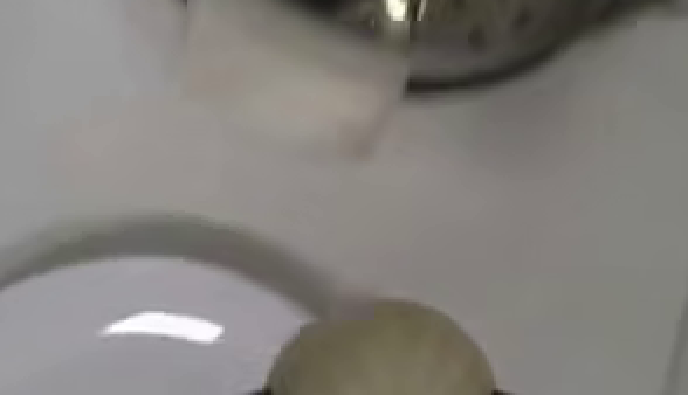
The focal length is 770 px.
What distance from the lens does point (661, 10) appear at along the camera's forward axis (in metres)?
0.570

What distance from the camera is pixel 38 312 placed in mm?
438

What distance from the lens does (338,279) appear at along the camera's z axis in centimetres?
49.6

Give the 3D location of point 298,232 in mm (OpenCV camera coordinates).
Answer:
(-29, 23, 491)

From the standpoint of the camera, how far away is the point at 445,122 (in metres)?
0.521

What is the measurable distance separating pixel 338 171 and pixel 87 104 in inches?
6.29

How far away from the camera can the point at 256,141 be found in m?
0.487

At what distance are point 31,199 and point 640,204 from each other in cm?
41.3

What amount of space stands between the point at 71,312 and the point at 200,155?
121 millimetres

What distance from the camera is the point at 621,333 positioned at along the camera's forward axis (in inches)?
21.51

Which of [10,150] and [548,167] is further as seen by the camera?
[548,167]

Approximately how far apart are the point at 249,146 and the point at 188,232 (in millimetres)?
66

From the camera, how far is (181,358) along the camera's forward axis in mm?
462

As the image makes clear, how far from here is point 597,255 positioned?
54.5 centimetres

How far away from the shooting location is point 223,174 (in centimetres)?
48.1

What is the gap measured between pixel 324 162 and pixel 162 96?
0.109 meters

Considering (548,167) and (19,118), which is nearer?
(19,118)

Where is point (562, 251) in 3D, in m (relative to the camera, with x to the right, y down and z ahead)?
(0.154, 0.038, 0.538)

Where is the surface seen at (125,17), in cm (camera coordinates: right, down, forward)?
(-13.4, -10.9, 47.2)

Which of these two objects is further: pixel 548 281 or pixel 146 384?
pixel 548 281

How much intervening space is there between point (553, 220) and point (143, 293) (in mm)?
282
